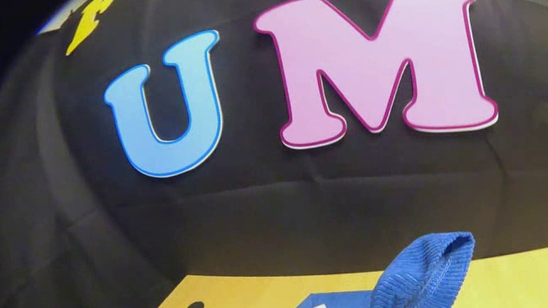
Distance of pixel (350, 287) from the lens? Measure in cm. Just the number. 46.7
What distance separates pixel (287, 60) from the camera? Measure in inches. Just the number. 17.2
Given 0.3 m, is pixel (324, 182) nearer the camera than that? no
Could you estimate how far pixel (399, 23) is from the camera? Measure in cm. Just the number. 35.3
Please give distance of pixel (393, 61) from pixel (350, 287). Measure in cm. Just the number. 48.8
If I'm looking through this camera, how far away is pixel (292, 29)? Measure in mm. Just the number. 421
